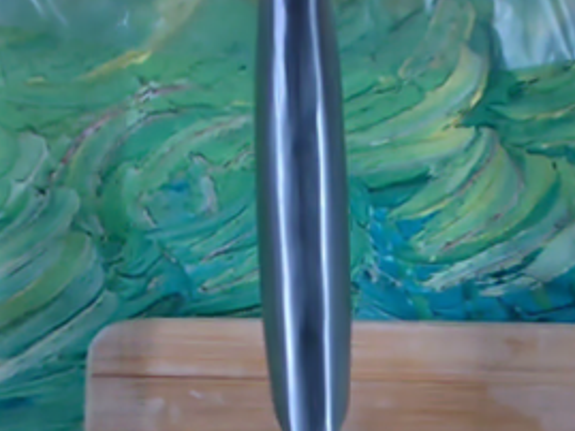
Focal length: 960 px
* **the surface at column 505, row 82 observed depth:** 12.6 inches
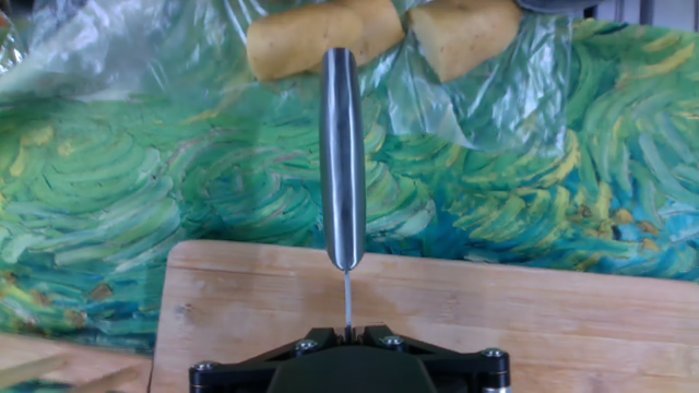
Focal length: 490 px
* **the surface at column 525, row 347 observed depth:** 11.5 inches
